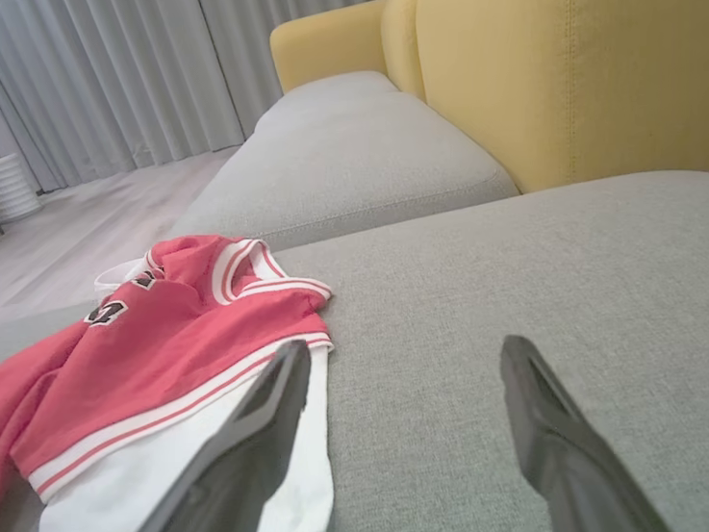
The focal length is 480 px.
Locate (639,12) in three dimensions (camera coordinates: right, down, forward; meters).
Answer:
(0.312, -0.279, 0.516)

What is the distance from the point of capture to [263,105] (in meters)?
3.70

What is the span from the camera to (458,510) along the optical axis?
180 mm

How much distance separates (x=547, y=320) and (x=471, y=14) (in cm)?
77.3

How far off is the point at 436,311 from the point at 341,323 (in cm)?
6.3

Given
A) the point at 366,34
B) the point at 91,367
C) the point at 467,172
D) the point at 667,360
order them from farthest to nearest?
1. the point at 366,34
2. the point at 467,172
3. the point at 91,367
4. the point at 667,360

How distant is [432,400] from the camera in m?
0.23

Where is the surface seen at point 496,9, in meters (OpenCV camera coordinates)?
(0.213, -0.382, 0.728)

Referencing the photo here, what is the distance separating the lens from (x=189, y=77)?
3607 millimetres

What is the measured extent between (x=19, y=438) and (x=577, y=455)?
27.9 centimetres

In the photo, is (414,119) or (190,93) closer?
(414,119)

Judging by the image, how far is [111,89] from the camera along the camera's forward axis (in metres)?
3.58

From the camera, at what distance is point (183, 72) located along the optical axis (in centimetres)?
358.5

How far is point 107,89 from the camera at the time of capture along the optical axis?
3569mm

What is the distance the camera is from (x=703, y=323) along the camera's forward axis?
0.24 meters

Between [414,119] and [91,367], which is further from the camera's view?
[414,119]

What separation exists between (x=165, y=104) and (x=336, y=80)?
173.9 cm

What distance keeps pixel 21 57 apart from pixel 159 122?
2.958 ft

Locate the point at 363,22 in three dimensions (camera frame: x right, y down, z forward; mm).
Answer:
(54, -1296, 2683)

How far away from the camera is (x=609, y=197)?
418mm

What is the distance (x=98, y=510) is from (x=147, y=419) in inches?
2.07

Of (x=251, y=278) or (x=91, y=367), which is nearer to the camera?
(x=91, y=367)

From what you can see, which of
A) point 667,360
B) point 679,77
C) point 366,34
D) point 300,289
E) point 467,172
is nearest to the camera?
point 667,360
